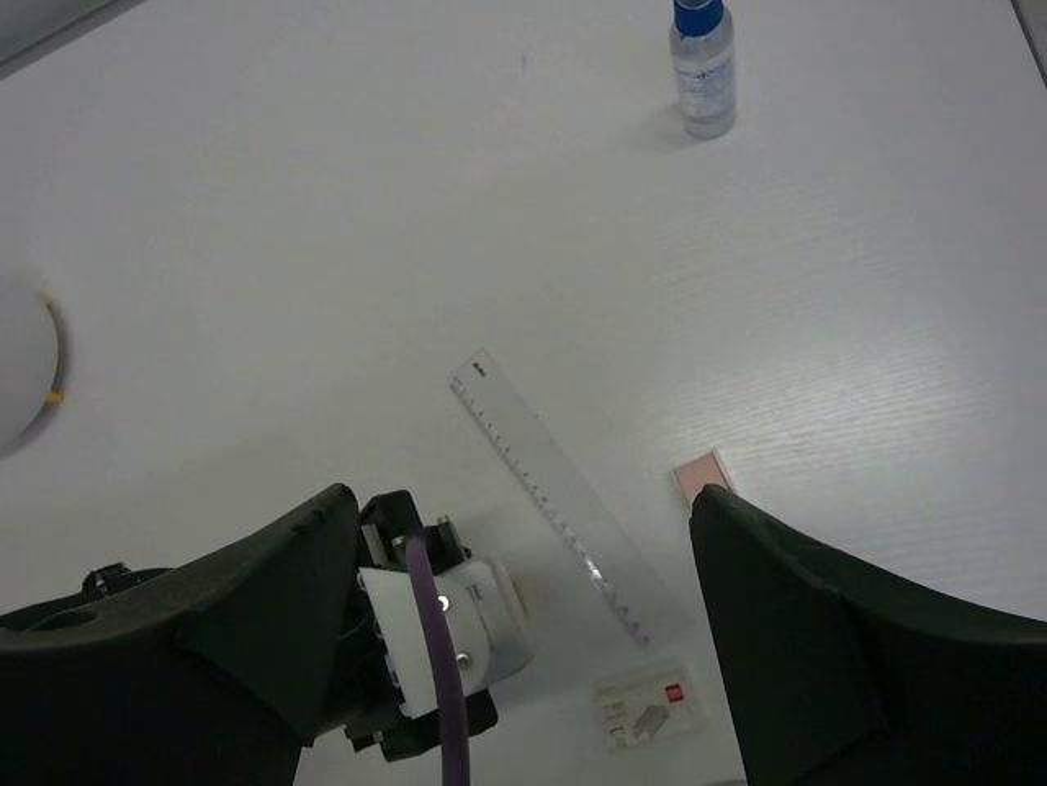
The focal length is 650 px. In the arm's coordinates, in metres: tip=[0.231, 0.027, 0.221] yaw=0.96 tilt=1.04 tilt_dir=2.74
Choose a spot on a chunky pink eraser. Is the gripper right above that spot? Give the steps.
Chunky pink eraser: at (704, 470)
Where the gripper would land: (665, 500)
Gap right in the picture ~ 0.023 m
Gap up in the picture ~ 0.016 m
Picture right, in the arm's axes = (cos(yaw), sin(yaw)) = (cos(0.96), sin(0.96)) = (0.574, 0.819)
Picture up, in the arm's axes = (-sin(yaw), cos(yaw)) = (-0.819, 0.574)
Move = gap right * picture right + gap up * picture up = 0.023 * (0.574, 0.819) + 0.016 * (-0.819, 0.574) = (0.000, 0.028) m
Target = tip + move = (0.231, 0.027) + (0.000, 0.028) = (0.231, 0.055) m
Distance to move = sqrt(0.000**2 + 0.028**2) = 0.028 m
Lined up (within 0.02 m)? 0.028 >= 0.02, so no
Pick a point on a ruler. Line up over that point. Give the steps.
Ruler: at (633, 593)
Where the gripper would land: (665, 500)
Gap right in the picture ~ -0.019 m
Gap up in the picture ~ -0.053 m
Picture right, in the arm's axes = (cos(yaw), sin(yaw)) = (cos(0.96), sin(0.96)) = (0.574, 0.819)
Picture up, in the arm's axes = (-sin(yaw), cos(yaw)) = (-0.819, 0.574)
Move = gap right * picture right + gap up * picture up = -0.019 * (0.574, 0.819) + (-0.053) * (-0.819, 0.574) = (0.033, -0.046) m
Target = tip + move = (0.231, 0.027) + (0.033, -0.046) = (0.264, -0.019) m
Distance to move = sqrt(0.033**2 + (-0.046)**2) = 0.057 m
Lined up before the move (within 0.02 m)? 0.057 >= 0.02, so no
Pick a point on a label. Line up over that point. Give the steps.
Label: at (707, 82)
Where the gripper would land: (665, 500)
Gap right in the picture ~ 0.041 m
Gap up in the picture ~ 0.214 m
Picture right, in the arm's axes = (cos(yaw), sin(yaw)) = (cos(0.96), sin(0.96)) = (0.574, 0.819)
Picture up, in the arm's axes = (-sin(yaw), cos(yaw)) = (-0.819, 0.574)
Move = gap right * picture right + gap up * picture up = 0.041 * (0.574, 0.819) + 0.214 * (-0.819, 0.574) = (-0.152, 0.156) m
Target = tip + move = (0.231, 0.027) + (-0.152, 0.156) = (0.079, 0.183) m
Distance to move = sqrt((-0.152)**2 + 0.156**2) = 0.218 m
Lined up before the move (within 0.02 m)? 0.218 >= 0.02, so no
